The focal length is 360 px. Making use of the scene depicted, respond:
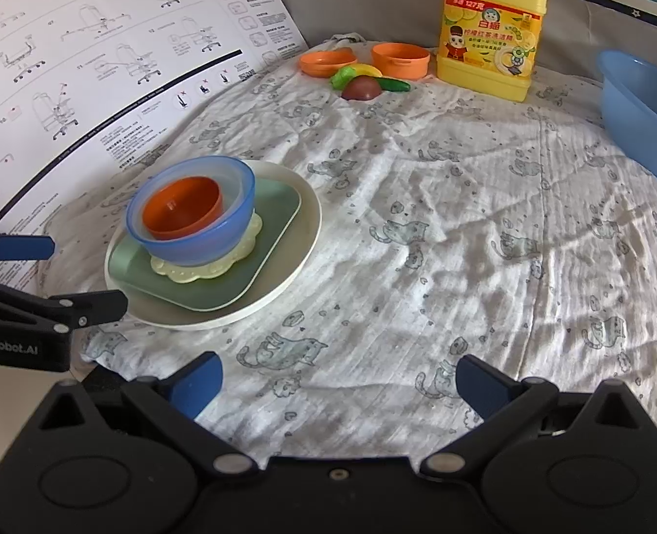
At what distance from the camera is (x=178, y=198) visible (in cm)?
27.7

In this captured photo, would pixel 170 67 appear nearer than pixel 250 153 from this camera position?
No

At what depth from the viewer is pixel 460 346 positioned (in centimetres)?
22.5

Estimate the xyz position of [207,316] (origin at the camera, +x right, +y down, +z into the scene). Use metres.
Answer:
(-0.082, 0.033, 0.234)

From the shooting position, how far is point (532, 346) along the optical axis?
0.714ft

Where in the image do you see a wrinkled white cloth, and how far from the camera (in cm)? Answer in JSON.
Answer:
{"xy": [446, 220], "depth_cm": 29.6}

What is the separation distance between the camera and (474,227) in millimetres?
288

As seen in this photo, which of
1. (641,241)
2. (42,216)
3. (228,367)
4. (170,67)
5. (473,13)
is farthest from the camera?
(170,67)

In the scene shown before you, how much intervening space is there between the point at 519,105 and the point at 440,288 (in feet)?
1.215

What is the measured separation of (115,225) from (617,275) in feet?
1.607

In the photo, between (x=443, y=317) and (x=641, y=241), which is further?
(x=641, y=241)

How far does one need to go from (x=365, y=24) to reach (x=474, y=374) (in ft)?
2.421

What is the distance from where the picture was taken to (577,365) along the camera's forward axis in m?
0.205

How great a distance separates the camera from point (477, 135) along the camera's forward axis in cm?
38.4

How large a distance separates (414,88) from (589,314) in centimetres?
38.5

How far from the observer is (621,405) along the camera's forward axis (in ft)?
0.201

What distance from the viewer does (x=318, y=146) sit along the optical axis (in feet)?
1.229

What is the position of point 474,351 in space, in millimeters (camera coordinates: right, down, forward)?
(97, 56, 222)
